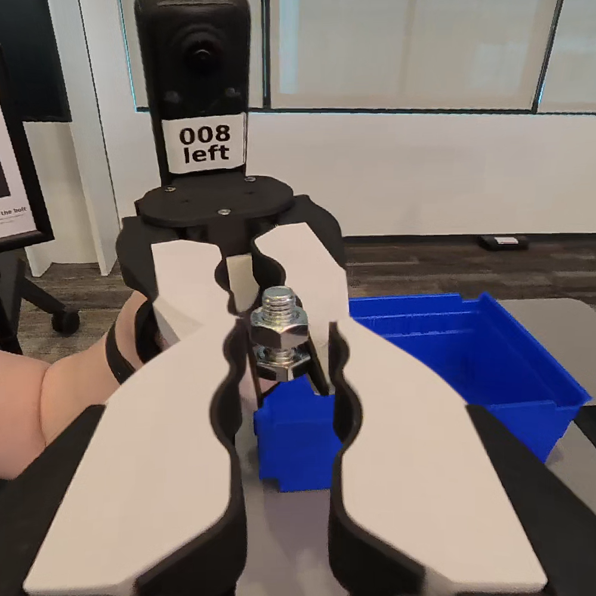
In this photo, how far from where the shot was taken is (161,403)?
0.093 m

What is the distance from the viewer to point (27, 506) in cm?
7.1

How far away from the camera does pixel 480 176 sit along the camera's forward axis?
3006mm

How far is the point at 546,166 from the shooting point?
9.876 feet

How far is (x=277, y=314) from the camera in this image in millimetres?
139

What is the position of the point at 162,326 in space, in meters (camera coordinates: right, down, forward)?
(-0.047, 0.011, 0.167)

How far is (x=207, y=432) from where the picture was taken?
0.086 meters

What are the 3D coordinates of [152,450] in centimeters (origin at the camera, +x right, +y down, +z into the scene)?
(-2.6, 2.7, 8.1)

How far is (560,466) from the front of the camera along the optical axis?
0.477 m

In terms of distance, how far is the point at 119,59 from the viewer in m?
2.573

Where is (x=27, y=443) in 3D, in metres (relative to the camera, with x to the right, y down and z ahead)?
(-0.231, 0.127, 0.395)

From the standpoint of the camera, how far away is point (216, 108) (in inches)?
9.07
